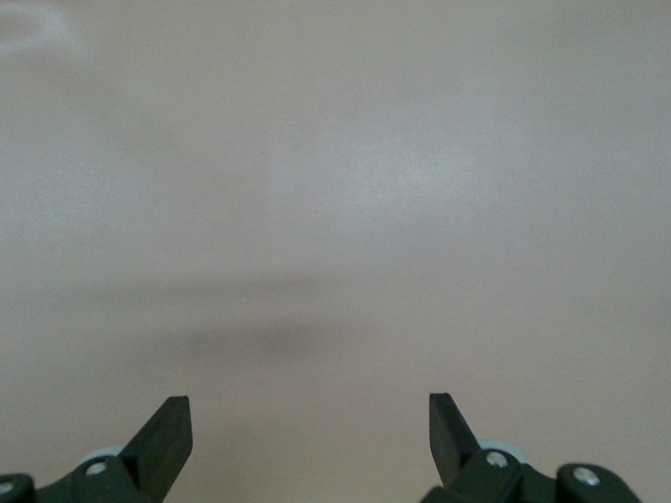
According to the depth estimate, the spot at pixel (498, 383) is 63 cm from the camera.
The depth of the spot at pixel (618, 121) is 59 cm.
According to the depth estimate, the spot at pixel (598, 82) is 59 cm from the camera.
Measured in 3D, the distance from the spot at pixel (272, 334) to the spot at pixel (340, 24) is 47 cm.
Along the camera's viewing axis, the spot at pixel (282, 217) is 61 cm out.
